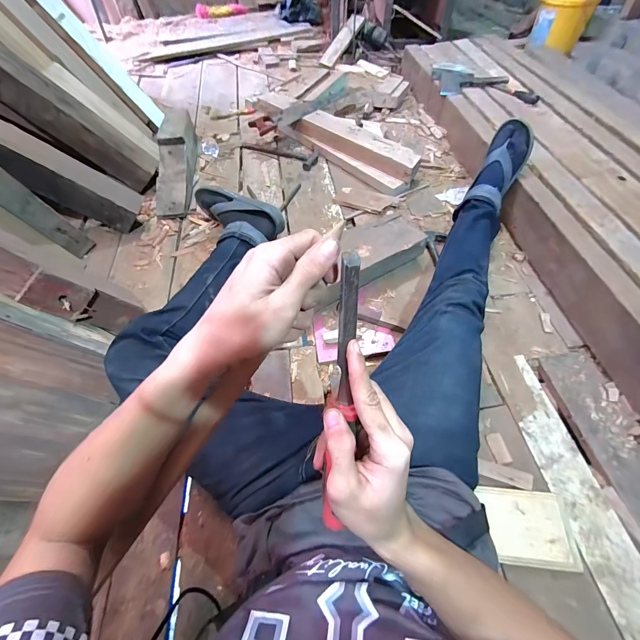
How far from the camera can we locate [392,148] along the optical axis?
1.100 m

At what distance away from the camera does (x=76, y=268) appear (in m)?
0.953

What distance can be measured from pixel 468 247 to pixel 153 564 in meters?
0.906

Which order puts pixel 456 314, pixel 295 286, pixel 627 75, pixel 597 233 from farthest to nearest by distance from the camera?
pixel 627 75 → pixel 597 233 → pixel 456 314 → pixel 295 286

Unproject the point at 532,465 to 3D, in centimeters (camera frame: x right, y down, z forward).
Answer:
(39.7, 27.2, 59.4)

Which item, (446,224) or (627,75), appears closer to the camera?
(446,224)

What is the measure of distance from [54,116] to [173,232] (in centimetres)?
46.7

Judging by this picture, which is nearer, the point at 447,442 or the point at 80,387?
the point at 447,442

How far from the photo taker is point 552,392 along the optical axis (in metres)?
0.693

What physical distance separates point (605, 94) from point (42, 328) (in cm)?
255.0

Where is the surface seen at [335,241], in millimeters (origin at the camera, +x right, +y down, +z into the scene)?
(11, -55, 220)

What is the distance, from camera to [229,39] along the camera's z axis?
6.833 feet

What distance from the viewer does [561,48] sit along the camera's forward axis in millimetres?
1859

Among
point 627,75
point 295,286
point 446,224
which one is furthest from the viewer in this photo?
point 627,75

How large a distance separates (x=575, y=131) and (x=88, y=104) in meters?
1.696

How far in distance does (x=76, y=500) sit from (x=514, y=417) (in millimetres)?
718

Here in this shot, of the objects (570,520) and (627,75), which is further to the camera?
(627,75)

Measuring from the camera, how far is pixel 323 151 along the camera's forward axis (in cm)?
122.5

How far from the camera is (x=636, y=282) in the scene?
674 millimetres

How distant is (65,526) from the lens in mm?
264

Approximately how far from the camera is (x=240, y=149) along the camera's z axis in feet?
4.392

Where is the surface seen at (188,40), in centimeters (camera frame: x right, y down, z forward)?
(-83.8, -178.6, 202.9)

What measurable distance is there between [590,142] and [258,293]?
135.7 centimetres
